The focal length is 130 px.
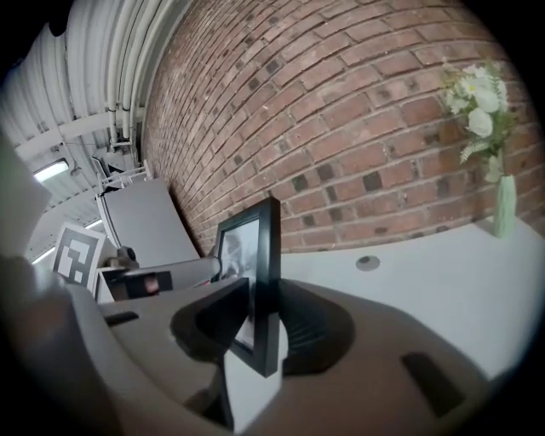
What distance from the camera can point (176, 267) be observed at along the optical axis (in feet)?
0.351

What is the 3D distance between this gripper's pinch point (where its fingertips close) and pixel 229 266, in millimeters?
41

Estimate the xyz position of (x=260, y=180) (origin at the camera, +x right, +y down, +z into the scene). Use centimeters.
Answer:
(-2.2, -12.8, 42.6)

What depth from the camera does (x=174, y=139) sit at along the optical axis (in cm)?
66.2

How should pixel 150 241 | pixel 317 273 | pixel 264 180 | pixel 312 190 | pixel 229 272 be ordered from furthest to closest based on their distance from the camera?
pixel 150 241, pixel 264 180, pixel 312 190, pixel 317 273, pixel 229 272

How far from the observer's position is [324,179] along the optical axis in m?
0.310

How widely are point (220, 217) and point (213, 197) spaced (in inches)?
4.35

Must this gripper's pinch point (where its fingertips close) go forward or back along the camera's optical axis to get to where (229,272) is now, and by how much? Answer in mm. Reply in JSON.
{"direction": "forward", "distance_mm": 21}

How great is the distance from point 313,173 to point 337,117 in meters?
0.150

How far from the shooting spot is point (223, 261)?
13.8 centimetres

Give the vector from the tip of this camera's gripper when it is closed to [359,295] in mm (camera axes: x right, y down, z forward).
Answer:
(183, 95, 83)

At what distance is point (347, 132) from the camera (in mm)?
232

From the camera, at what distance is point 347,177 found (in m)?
0.275

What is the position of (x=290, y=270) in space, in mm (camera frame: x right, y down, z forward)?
(74, 161, 373)

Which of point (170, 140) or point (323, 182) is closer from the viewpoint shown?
point (323, 182)

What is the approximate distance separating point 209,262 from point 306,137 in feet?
1.126

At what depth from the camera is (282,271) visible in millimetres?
389

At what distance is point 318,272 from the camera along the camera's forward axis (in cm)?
31.2

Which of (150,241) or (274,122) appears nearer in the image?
(274,122)

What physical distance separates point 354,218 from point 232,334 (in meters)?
0.351

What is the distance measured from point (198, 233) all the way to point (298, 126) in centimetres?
98.2

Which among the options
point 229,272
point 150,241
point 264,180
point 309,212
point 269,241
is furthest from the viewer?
point 150,241

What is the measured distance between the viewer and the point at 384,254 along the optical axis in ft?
0.786

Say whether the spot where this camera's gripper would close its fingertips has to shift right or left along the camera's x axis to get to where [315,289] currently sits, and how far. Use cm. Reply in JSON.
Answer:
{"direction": "right", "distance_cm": 4.2}

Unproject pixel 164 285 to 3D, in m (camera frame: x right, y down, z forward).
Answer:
(-0.095, 0.064, 0.093)

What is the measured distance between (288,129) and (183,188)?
0.834 metres

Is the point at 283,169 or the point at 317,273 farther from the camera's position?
the point at 283,169
